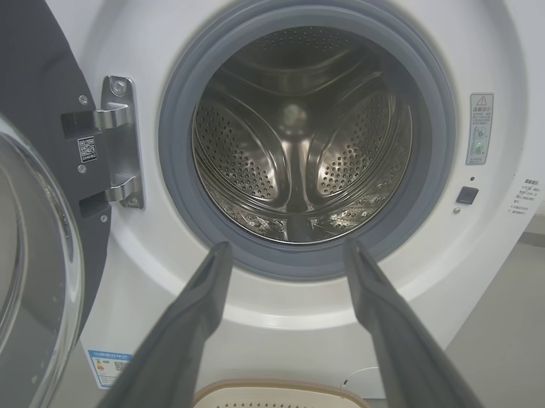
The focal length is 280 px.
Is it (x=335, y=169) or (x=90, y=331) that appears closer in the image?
(x=90, y=331)

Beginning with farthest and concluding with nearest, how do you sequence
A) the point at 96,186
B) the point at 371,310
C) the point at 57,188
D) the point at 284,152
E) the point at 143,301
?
the point at 284,152 > the point at 143,301 > the point at 96,186 > the point at 57,188 > the point at 371,310

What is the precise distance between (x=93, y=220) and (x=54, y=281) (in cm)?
10.6

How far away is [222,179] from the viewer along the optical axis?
2.316 feet

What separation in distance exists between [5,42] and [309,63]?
52.2 centimetres

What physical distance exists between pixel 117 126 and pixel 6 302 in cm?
17.0

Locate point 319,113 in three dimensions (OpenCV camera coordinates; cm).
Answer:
(11.0, -20.7, 63.7)

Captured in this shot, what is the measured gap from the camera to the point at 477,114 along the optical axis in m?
0.29

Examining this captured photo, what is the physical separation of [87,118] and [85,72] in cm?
5.1

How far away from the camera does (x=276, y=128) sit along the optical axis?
25.76 inches

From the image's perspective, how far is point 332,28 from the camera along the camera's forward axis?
0.856 feet

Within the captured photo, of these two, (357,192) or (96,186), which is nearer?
(96,186)

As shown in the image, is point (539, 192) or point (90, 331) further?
point (90, 331)

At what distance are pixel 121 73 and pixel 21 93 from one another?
0.11m

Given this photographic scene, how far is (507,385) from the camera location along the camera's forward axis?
58.4 centimetres

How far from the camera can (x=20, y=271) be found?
202 mm

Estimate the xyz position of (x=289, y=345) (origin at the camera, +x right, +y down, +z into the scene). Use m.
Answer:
(0.027, 0.228, 0.432)

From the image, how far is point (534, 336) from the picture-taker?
728mm

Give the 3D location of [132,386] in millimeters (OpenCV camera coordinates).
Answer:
(-28, 37, 56)

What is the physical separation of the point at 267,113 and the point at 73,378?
0.65 m

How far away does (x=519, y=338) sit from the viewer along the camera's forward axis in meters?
0.72

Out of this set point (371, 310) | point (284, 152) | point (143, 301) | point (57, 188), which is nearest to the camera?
point (371, 310)

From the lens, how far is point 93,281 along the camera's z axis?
0.29 m
